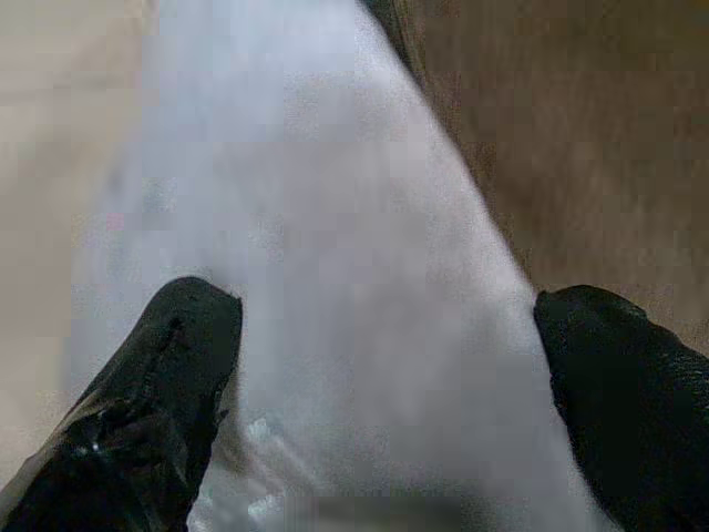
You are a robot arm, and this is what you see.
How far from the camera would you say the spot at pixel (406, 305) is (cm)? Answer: Close to 9.0 centimeters.
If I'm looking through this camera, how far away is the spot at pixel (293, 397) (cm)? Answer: Its depth is about 9.0 centimeters.
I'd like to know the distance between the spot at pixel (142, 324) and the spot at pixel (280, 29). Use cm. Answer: Estimated: 8.1 centimeters.
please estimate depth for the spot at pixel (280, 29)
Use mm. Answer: 114 millimeters.
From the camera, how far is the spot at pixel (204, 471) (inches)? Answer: 2.9 inches from the camera.
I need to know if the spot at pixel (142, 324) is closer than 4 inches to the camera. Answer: Yes
